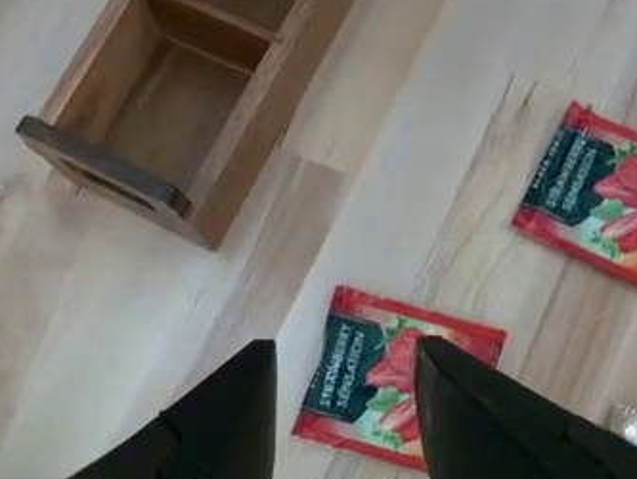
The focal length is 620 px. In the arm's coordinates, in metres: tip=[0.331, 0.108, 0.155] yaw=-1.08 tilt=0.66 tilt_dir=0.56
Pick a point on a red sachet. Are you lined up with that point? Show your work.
Red sachet: pixel (387, 376)
Where the gripper would land if lowered straight down: (339, 423)
Gap right in the picture ≈ 0.020 m
Gap up in the picture ≈ 0.018 m
Picture right, in the arm's axes = (cos(yaw), sin(yaw)) = (cos(-1.08), sin(-1.08)) = (0.471, -0.882)
Picture up, in the arm's axes = (-sin(yaw), cos(yaw)) = (0.882, 0.471)
Move = gap right × picture right + gap up × picture up = 0.020 × (0.471, -0.882) + 0.018 × (0.882, 0.471) = (0.025, -0.009) m
Target = tip + move = (0.331, 0.108) + (0.025, -0.009) = (0.356, 0.099) m
Distance to move = √(0.025² + (-0.009)²) = 0.027 m
Lined up (within 0.02 m)? 0.027 ≥ 0.02, so no
